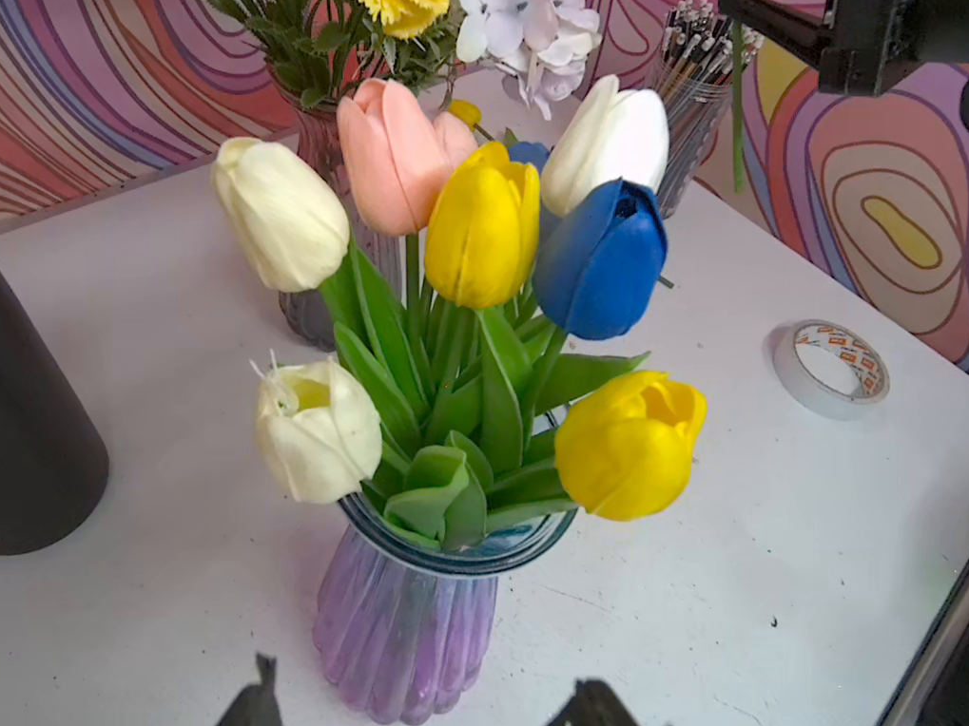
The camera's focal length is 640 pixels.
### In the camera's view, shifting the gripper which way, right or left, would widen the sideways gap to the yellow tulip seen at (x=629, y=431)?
left

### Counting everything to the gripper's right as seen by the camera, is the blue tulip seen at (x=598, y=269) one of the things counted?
yes

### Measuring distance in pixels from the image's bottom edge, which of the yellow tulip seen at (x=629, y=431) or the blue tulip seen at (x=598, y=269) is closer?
the yellow tulip

